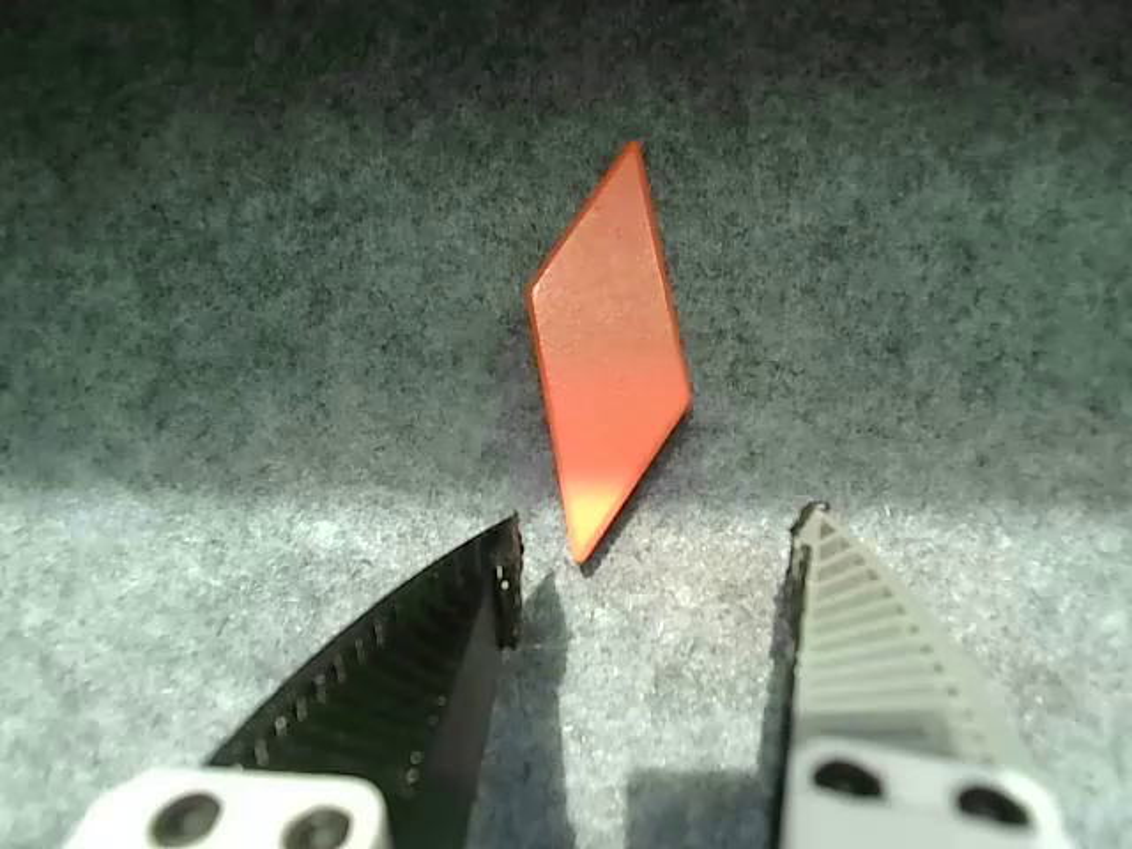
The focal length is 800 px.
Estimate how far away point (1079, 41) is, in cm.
15.2
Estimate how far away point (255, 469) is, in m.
0.148
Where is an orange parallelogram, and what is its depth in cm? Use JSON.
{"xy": [611, 354], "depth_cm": 13.9}
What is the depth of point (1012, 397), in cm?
14.5
